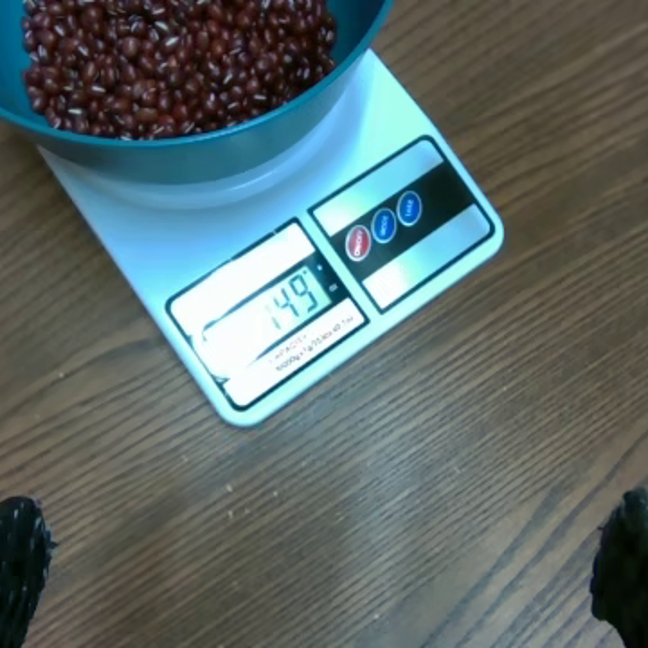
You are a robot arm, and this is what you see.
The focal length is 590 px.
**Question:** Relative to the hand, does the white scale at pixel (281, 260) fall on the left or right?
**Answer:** Left, judging by the image.

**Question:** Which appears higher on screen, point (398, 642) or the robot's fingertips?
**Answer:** In the frame, the robot's fingertips appear higher than point (398, 642).

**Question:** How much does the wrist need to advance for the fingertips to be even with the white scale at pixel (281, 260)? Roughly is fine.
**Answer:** It's 0.17 m.

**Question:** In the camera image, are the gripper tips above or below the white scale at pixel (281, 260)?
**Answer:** In the camera image, the gripper tips are below the white scale at pixel (281, 260).

